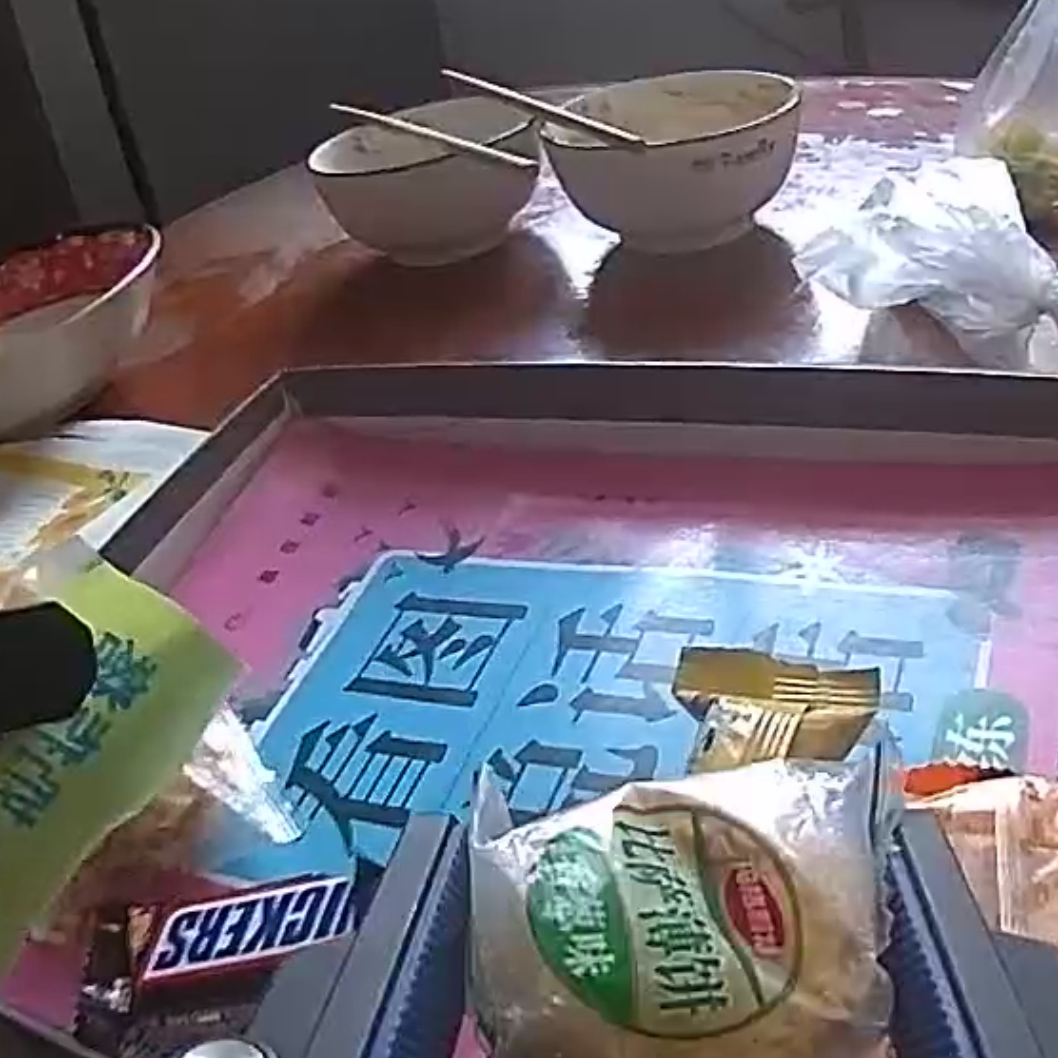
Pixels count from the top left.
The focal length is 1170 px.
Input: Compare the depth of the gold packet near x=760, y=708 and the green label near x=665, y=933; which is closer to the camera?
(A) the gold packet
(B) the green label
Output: B
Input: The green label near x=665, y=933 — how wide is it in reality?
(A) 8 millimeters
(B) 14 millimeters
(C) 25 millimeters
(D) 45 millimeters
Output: C
